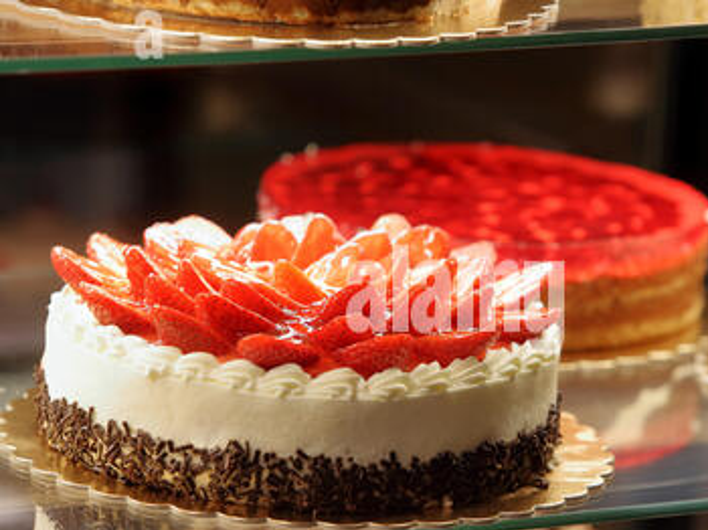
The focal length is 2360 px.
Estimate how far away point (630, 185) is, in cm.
154.4
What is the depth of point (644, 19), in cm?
110.6
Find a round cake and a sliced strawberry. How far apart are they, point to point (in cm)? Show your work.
Round cake: pixel (300, 367), depth ≈ 112.9 cm
Sliced strawberry: pixel (278, 350), depth ≈ 112.2 cm
Gap across the image ≈ 1.3 cm
Depth gap = 112.9 − 112.2 = 0.7 cm
Total distance = √(gap across the image² + depth gap²) = √(1.3² + 0.7²) = 1.5 cm
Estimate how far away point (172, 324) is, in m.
1.13
